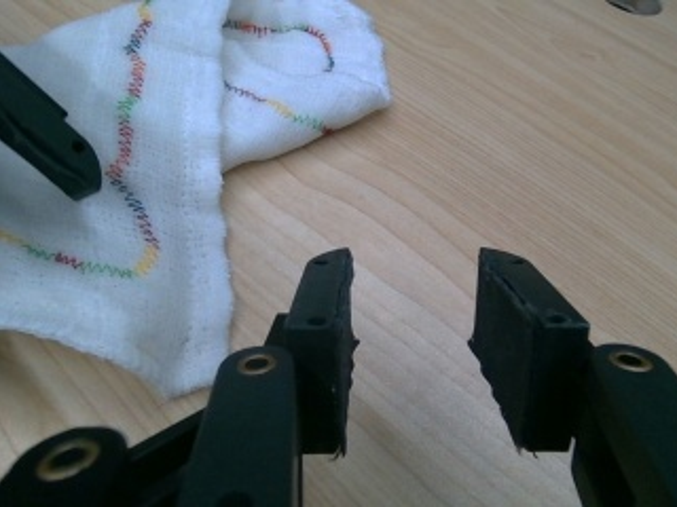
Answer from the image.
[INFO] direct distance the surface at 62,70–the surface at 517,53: 21.6 cm
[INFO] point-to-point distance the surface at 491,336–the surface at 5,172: 14.3 cm
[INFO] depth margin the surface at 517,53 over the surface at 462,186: 5.8 cm
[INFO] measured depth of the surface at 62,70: 16.3 cm
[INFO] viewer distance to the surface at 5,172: 14.0 cm
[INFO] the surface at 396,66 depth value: 23.0 cm
